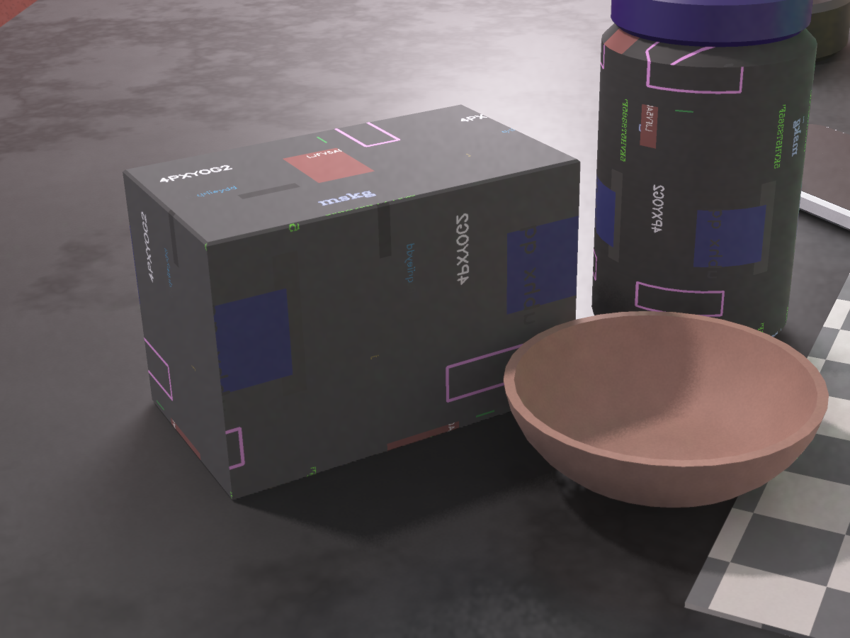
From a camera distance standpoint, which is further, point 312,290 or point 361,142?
point 361,142

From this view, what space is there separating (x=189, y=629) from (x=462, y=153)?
6.41 inches

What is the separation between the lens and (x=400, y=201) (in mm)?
368

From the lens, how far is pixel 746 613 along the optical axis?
326mm

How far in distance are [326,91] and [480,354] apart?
0.376 m

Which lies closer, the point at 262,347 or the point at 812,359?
the point at 262,347

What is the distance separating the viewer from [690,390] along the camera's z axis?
40.8 centimetres

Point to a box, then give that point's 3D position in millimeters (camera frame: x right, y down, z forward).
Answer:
(348, 286), at (-21, -9, 370)

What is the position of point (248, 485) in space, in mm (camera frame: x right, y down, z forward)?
(-51, 47, 378)

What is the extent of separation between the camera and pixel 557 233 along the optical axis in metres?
0.401

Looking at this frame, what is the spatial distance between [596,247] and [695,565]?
0.143 meters

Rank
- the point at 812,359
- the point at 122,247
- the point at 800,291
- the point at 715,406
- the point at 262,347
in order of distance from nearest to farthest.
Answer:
the point at 262,347
the point at 715,406
the point at 812,359
the point at 800,291
the point at 122,247

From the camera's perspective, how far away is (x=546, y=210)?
1.298ft

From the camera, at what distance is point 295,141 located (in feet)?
1.365

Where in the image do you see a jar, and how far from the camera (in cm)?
[702, 157], 41.1 cm

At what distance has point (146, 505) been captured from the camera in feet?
1.238

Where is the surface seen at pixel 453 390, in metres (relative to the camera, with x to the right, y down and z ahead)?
(0.009, 0.022, 0.404)

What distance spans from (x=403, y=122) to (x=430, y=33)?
0.446m

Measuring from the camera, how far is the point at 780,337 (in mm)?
462
